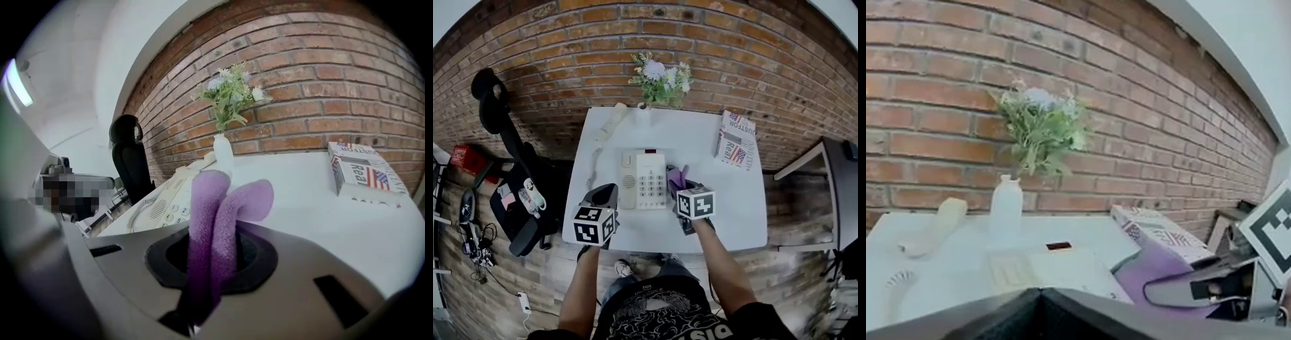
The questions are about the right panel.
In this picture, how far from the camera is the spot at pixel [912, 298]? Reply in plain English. From the lens, the spot at pixel [912, 298] is about 176 millimeters away.
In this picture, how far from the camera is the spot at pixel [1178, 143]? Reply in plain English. From the lens, the spot at pixel [1178, 143] is about 827 millimeters away.
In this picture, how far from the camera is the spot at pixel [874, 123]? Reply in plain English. From the lens, the spot at pixel [874, 123] is about 303 millimeters away.
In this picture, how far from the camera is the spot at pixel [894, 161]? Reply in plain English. From the lens, the spot at pixel [894, 161] is about 339 millimeters away.
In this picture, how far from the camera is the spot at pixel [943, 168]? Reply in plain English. From the lens, the spot at pixel [943, 168] is about 400 millimeters away.
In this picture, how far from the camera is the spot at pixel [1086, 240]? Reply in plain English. From the lens, the spot at pixel [1086, 240] is about 471 millimeters away.
